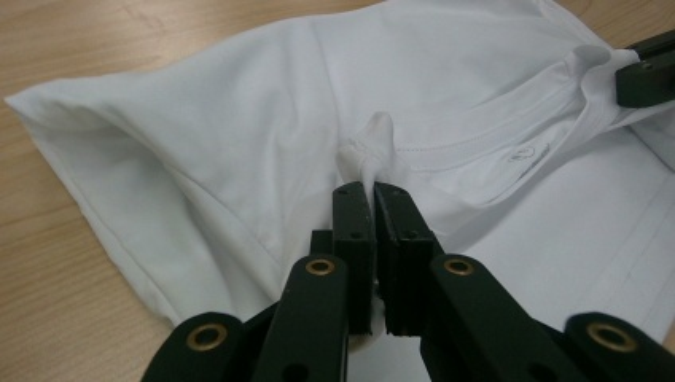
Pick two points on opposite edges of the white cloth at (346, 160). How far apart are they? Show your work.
Physical size ≈ 28.7 cm
Endpoints: (42, 152), (666, 170)
Size in pixels = √((666 - 42)² + (170 - 152)²) = 624 px
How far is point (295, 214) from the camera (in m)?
0.114
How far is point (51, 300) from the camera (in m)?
0.107
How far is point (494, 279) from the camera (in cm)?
6.6
